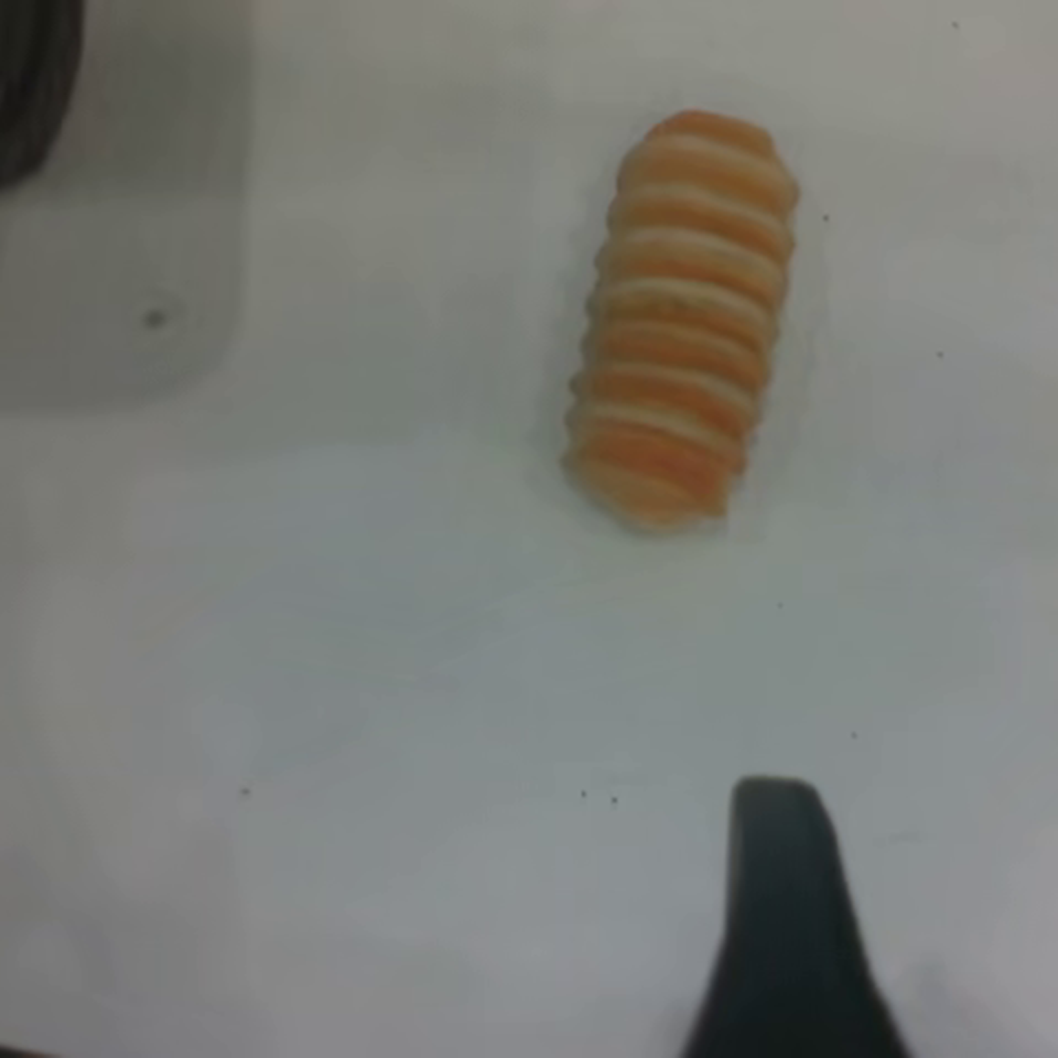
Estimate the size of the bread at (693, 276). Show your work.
Physical size ≈ 14.5 cm
Opposite edges: (641, 524), (727, 117)
Apparent size = √((727 − 641)² + (524 − 117)²) = 416 px
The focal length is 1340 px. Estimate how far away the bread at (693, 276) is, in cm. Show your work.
Depth = focal length × physical size ÷ apparent size = 1340 × 14.5 ÷ 416 = 46.7 cm
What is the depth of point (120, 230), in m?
0.495
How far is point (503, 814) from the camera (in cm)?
42.1
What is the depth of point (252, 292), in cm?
48.4
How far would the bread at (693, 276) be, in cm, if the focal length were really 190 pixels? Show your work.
Depth = focal length × physical size ÷ apparent size = 190 × 14.5 ÷ 416 = 6.6 cm
